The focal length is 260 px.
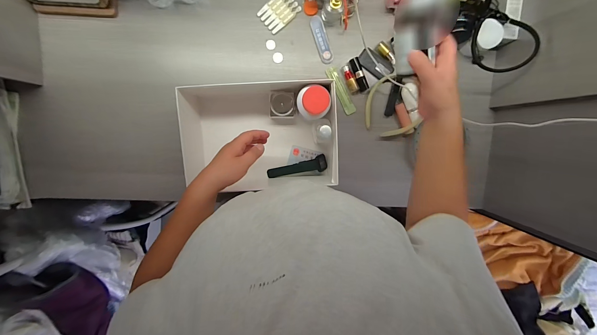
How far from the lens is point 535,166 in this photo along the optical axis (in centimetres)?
56.5

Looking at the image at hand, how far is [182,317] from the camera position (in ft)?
0.799

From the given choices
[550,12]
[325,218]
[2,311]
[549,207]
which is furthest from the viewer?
[2,311]

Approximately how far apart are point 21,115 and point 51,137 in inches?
2.60

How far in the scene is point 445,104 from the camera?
1.207 feet

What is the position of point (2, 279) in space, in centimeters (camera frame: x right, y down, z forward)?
(-74.8, 28.2, 64.9)

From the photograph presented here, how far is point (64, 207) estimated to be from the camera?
79.8cm

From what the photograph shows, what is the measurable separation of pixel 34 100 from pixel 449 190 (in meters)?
0.875

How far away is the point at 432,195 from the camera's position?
42.1 centimetres

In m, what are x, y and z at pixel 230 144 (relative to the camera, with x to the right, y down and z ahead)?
(-0.119, -0.040, 0.452)

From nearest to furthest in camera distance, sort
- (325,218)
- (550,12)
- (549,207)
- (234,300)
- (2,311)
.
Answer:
(234,300) → (325,218) → (550,12) → (549,207) → (2,311)

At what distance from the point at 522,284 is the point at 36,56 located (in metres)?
1.393

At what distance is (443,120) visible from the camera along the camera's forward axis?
378mm

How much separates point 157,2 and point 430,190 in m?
0.652

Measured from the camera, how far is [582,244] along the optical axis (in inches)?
20.83

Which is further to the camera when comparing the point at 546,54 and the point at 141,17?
the point at 141,17

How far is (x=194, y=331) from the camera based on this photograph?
0.232 meters

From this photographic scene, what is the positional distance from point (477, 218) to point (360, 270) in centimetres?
66.0

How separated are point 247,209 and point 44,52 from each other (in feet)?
1.993

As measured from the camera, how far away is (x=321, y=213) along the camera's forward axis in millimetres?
315

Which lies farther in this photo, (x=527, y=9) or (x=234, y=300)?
(x=527, y=9)

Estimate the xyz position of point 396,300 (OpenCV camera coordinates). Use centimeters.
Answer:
(8.9, 12.1, 23.4)

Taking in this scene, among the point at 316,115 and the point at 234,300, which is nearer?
the point at 234,300
